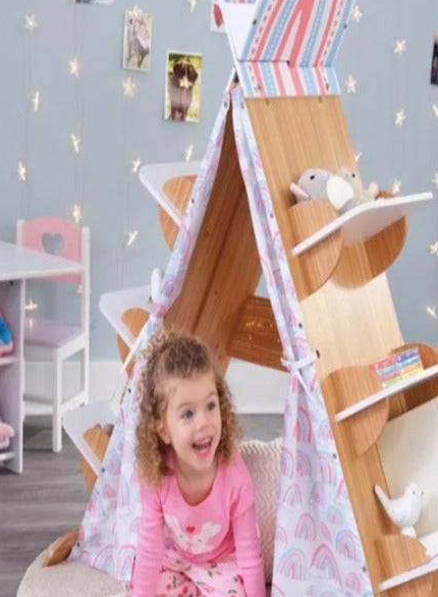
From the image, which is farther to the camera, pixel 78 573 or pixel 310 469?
pixel 78 573

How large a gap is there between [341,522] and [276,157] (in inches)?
29.0

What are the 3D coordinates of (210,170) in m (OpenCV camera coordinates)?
(-0.02, -0.26, 2.51)

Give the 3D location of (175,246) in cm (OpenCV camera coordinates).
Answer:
(-9, -11, 260)

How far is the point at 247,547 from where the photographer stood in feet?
8.16

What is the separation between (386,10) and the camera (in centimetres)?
412

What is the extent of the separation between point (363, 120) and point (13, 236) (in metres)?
1.26

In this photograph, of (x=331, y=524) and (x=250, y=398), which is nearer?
(x=331, y=524)

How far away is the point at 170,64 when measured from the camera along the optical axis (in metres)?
4.04

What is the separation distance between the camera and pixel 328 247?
7.62 ft

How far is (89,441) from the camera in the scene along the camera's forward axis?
289cm

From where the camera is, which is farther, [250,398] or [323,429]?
[250,398]

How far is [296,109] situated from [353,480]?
2.57ft

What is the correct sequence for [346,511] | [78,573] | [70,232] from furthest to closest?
[70,232] > [78,573] > [346,511]

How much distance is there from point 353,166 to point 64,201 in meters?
1.60

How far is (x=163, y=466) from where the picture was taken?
8.15ft

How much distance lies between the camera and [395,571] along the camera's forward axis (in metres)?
2.31

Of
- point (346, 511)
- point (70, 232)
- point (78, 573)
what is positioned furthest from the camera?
point (70, 232)

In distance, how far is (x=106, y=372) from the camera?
4198 millimetres

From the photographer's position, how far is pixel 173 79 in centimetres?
405

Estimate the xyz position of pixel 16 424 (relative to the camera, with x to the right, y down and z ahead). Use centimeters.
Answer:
(-58, 36, 349)

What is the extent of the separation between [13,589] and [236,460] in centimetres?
66

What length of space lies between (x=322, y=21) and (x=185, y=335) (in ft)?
2.35
